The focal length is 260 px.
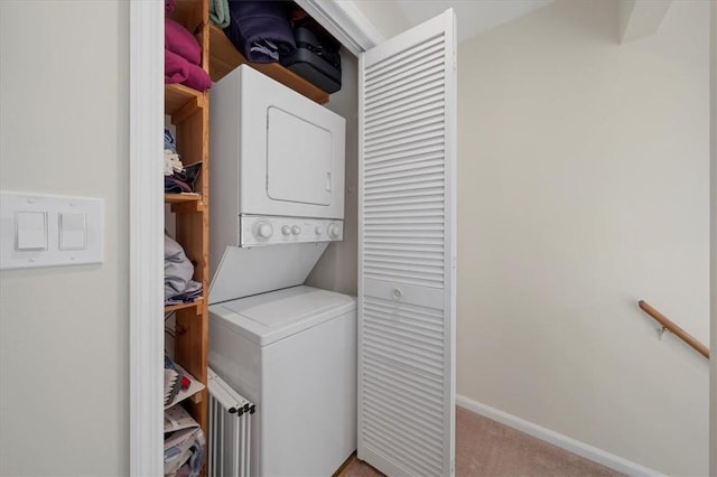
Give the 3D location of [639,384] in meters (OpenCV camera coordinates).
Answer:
(1.68, 0.88, 1.56)

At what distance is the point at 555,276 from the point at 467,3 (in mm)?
1979

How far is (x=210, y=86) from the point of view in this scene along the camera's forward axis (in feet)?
3.91

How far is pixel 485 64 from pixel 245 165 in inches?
79.5

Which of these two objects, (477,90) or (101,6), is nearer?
(101,6)

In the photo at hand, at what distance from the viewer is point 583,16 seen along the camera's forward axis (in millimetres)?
1658

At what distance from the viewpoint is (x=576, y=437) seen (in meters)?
1.74

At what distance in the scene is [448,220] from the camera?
129cm

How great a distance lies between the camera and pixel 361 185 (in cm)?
161

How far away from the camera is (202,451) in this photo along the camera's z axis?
3.84 feet

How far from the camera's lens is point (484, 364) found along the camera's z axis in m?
2.09

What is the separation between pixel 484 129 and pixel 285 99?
1551 millimetres

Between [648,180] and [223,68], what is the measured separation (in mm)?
2664

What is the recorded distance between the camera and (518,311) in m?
1.94

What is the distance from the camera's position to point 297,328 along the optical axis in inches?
50.1

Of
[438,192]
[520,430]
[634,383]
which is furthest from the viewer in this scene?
[520,430]

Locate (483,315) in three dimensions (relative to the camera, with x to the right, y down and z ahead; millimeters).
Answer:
(1005, 618, 2090)

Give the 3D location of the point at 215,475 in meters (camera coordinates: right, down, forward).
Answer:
(-0.70, 1.17, 1.28)

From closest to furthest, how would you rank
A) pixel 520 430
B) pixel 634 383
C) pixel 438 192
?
pixel 438 192 → pixel 634 383 → pixel 520 430

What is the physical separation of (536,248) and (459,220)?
57 centimetres

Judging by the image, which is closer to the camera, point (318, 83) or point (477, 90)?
point (318, 83)

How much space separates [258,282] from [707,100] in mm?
2671
